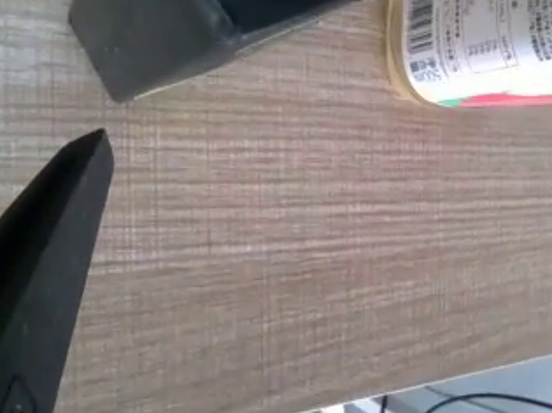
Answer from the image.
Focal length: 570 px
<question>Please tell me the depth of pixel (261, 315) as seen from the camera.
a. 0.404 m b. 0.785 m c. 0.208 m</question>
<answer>c</answer>
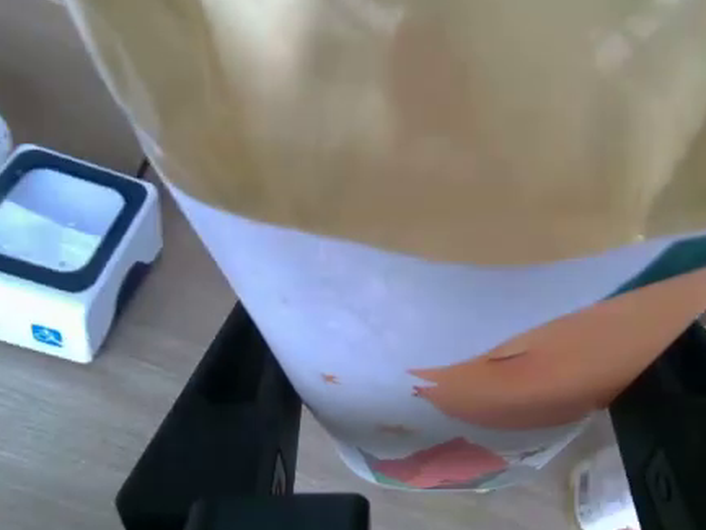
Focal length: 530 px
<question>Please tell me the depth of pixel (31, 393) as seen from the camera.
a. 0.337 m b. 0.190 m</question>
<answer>a</answer>
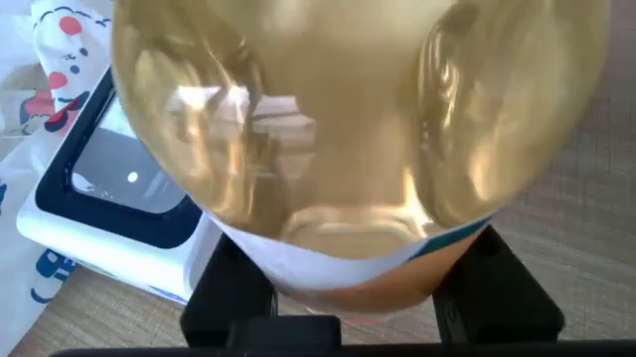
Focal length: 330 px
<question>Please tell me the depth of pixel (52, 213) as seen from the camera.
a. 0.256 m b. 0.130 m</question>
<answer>b</answer>
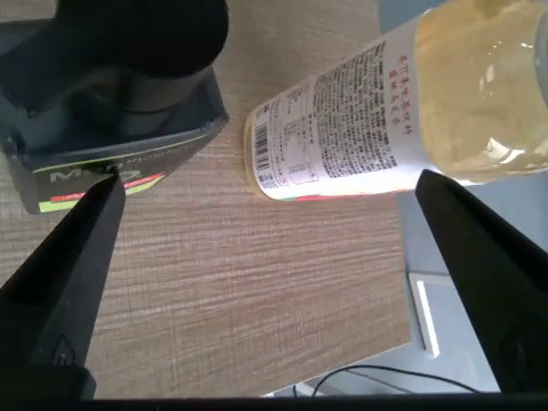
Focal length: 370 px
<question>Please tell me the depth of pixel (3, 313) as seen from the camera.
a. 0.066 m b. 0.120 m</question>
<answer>a</answer>
